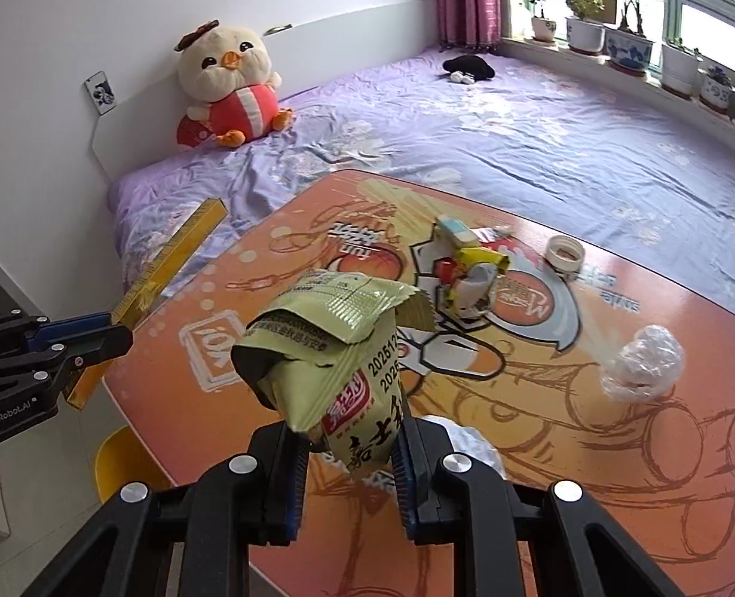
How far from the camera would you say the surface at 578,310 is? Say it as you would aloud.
eleven inches
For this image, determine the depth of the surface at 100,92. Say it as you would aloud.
thirty-four inches
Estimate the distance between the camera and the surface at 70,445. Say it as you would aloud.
thirty-nine inches
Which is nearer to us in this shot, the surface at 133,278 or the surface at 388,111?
the surface at 133,278
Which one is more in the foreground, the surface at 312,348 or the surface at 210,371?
the surface at 312,348
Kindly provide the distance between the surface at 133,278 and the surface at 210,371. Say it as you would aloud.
twenty-seven inches
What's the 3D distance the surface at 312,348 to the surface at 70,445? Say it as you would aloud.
sixty-two inches
